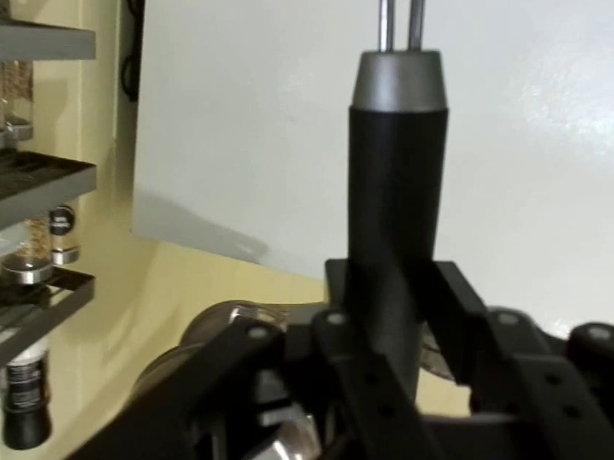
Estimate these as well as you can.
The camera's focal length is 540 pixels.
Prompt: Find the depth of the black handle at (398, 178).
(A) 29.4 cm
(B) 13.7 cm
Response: B

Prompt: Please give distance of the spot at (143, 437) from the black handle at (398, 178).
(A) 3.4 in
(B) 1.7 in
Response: A

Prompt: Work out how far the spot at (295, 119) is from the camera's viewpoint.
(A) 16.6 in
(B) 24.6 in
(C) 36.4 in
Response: B

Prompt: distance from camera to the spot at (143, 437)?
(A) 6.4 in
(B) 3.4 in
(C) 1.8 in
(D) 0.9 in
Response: B

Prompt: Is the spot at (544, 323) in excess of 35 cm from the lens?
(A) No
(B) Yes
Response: B

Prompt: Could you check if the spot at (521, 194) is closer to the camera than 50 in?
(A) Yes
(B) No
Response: A

